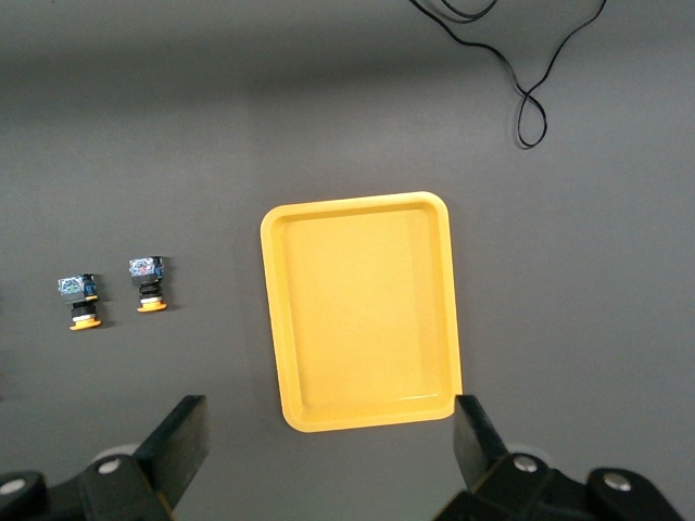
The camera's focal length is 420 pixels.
For a 13 centimeters opening, is the yellow tray narrow enough? Format: JSON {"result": false}
Guess how far the yellow-capped buttons is from the lens. [centimeters] Format: JSON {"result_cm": 60.7}
